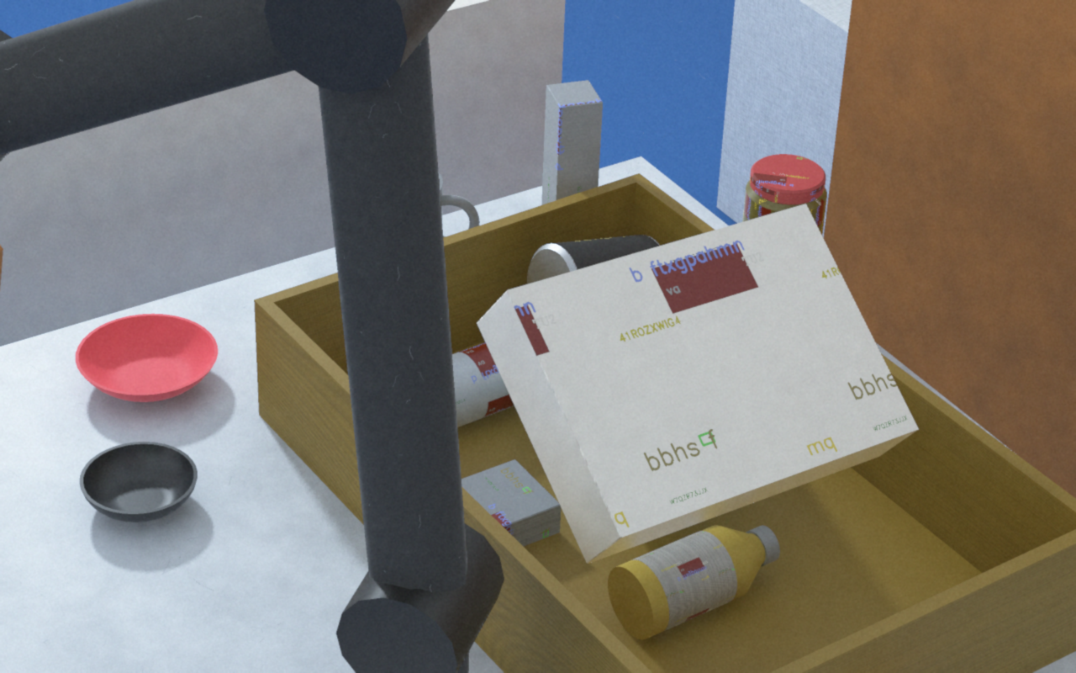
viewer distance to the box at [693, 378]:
1.8 meters
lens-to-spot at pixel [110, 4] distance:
4.4 meters
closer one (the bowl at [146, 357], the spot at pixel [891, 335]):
The bowl at [146, 357]
